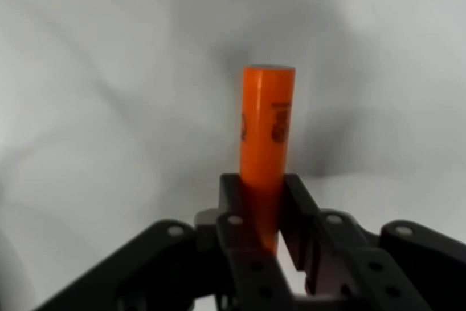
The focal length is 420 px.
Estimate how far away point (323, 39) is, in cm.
18.8
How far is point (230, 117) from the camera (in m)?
0.201
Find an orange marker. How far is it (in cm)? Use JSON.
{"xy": [266, 79], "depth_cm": 15.1}
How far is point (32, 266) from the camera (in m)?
0.235
